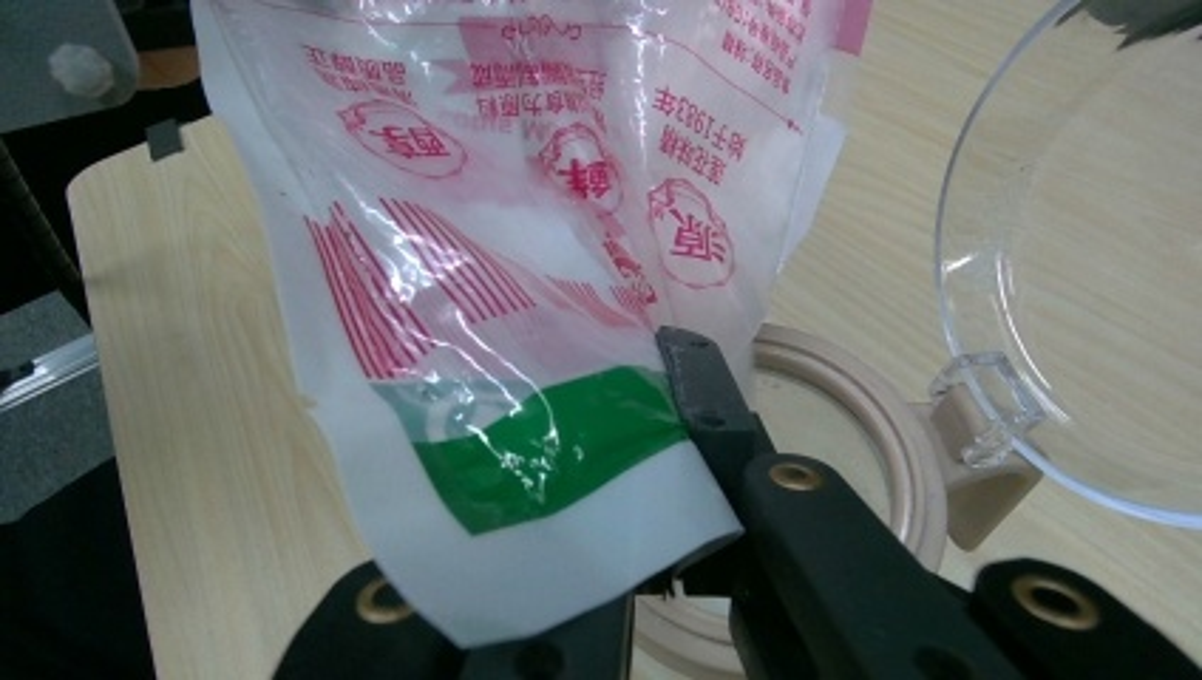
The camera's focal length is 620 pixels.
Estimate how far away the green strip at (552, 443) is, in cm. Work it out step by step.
Physical size ~ 1.3 cm
Opposite edges: (533, 397), (576, 499)
Apparent size = sqrt((576 - 533)**2 + (499 - 397)**2) = 111 px
Distance = focal length * physical size / apparent size = 620 * 1.3 / 111 = 7.3 cm
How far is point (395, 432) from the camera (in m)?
0.069
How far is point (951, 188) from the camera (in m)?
0.121
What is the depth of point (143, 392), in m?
0.287
